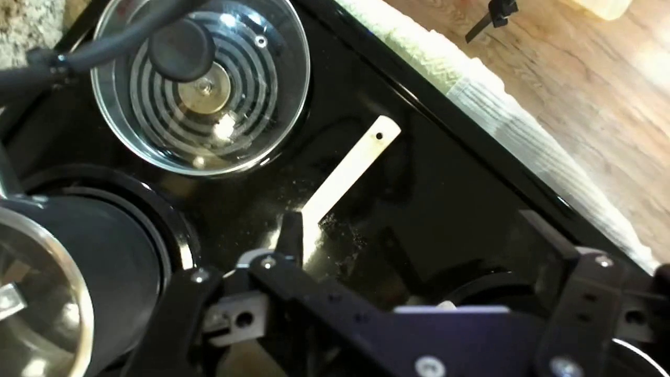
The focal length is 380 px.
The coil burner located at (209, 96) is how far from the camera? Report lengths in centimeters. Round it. 38
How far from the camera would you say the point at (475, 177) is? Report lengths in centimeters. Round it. 40
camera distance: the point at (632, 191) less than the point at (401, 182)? no
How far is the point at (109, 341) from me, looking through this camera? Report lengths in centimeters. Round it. 31
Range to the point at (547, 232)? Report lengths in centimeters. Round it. 14
